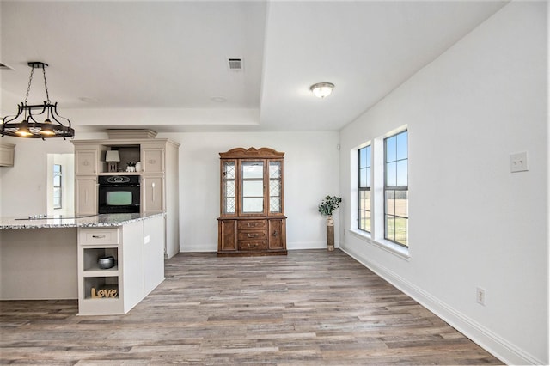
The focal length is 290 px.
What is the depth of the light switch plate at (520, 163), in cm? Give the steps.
Endpoints: (519, 152), (519, 172)
Actual span ≈ 12.6 cm
Span in the image = 172 - 152 = 20 px
Depth = focal length × actual span / span in the image = 290 × 12.6 / 20 = 182.7 cm
